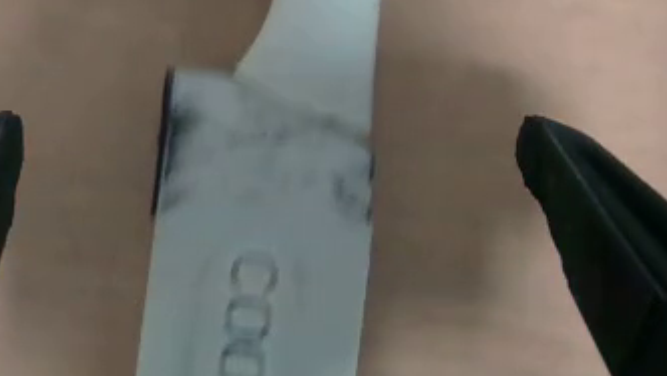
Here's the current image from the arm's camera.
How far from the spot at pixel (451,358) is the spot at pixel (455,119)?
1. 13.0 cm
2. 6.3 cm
2
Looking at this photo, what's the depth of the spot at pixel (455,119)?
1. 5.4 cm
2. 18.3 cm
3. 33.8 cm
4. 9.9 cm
2
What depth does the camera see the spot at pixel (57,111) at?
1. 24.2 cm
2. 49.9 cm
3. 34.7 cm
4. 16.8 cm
4
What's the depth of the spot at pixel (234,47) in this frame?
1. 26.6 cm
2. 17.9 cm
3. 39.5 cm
2
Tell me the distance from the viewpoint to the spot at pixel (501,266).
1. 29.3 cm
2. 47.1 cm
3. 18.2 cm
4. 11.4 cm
3
